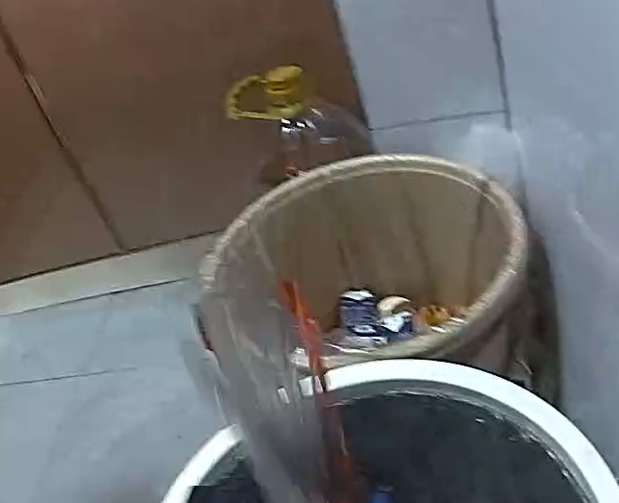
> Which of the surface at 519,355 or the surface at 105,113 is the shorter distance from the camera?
The surface at 519,355.
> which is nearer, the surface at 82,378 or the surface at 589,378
The surface at 589,378.
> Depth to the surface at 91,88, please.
77.6 cm.
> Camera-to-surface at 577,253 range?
36.4 cm.
